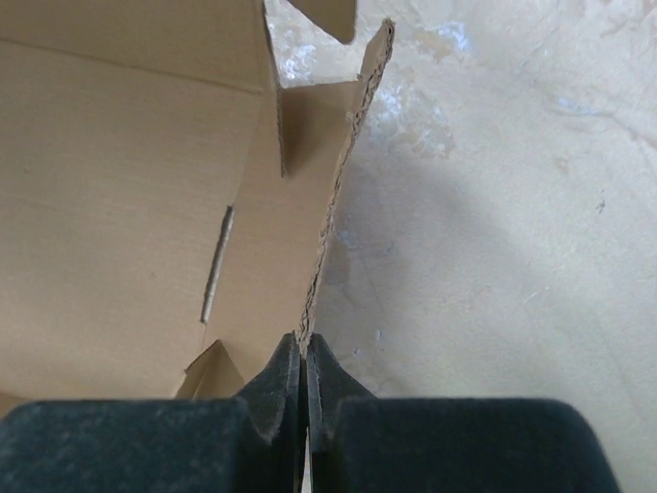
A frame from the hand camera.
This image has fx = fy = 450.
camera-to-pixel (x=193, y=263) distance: 9 inches.
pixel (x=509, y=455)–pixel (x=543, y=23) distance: 10 inches.
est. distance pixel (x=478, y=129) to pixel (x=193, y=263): 6 inches.
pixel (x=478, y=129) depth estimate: 9 inches.
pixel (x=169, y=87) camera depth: 9 inches.
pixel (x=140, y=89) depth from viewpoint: 9 inches.
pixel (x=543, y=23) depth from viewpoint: 9 inches.
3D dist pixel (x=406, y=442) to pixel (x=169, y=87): 9 inches.
